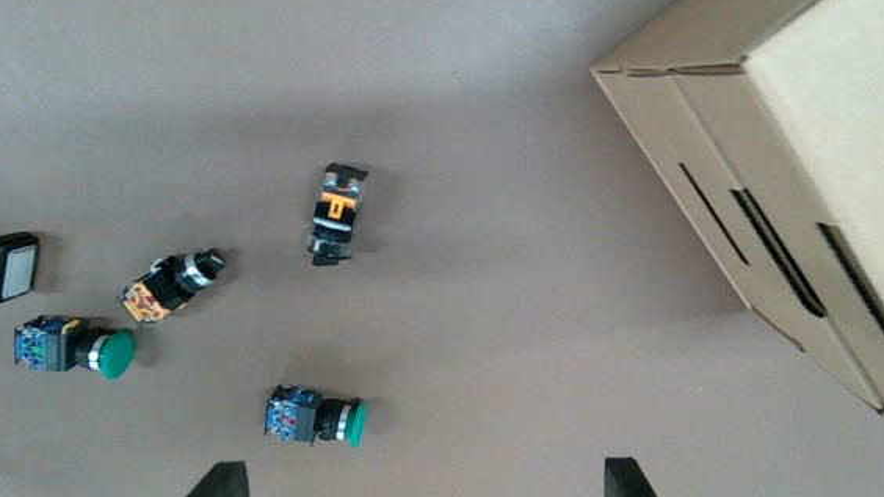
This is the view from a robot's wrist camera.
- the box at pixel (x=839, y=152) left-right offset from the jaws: 14.6cm to the right
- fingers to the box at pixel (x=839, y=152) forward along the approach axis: 6.3cm
